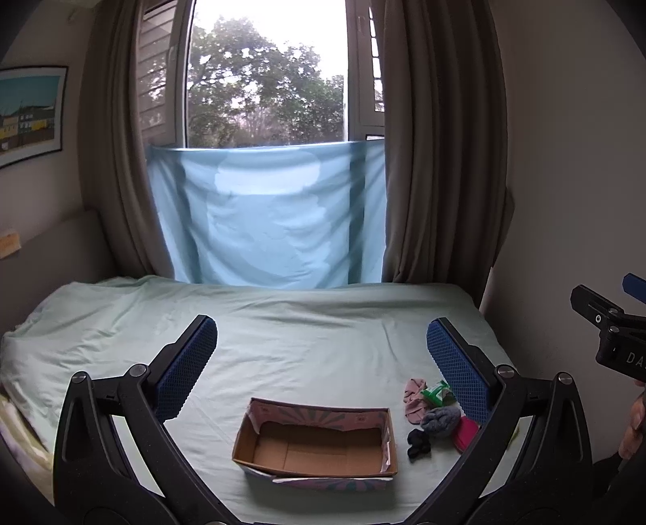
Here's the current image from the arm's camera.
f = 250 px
The z-distance from the camera to the pale green bed at <307, 343> is 80 centimeters.
The picture puts pixel <377, 294> at a depth of 97 centimeters.
The nearer to the camera, of pixel <332, 437> and pixel <317, 287>, is pixel <332, 437>.
Relative to the camera, the open cardboard box at <319, 440> sits at a depth of 49 centimeters.
